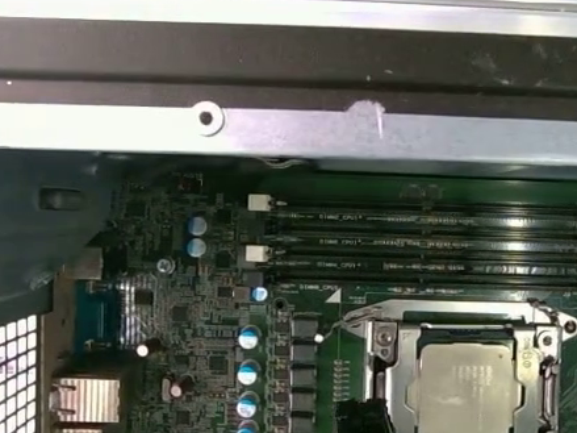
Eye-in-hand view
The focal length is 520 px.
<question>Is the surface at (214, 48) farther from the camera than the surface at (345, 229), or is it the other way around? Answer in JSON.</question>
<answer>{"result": "surface at (345, 229)"}</answer>
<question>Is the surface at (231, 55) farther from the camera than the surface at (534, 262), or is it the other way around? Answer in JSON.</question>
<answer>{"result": "surface at (534, 262)"}</answer>
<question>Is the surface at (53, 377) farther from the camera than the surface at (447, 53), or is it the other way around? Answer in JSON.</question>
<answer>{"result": "surface at (53, 377)"}</answer>
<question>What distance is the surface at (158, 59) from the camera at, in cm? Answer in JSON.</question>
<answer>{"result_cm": 7.6}</answer>
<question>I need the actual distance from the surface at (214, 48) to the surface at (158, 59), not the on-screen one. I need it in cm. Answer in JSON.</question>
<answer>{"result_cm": 0.8}</answer>
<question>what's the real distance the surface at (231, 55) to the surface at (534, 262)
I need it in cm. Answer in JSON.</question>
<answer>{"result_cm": 18.6}</answer>
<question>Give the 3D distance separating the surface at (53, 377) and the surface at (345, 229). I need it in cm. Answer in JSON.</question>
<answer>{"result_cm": 12.6}</answer>
